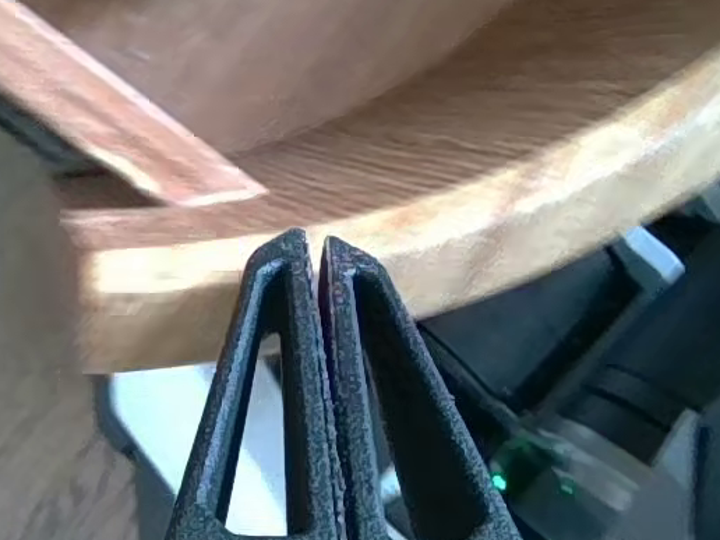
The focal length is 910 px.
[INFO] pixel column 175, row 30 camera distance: 22 centimeters.
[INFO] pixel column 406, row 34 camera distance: 24 centimeters.
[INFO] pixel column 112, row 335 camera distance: 14 centimeters.
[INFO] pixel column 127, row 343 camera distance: 14 centimeters.
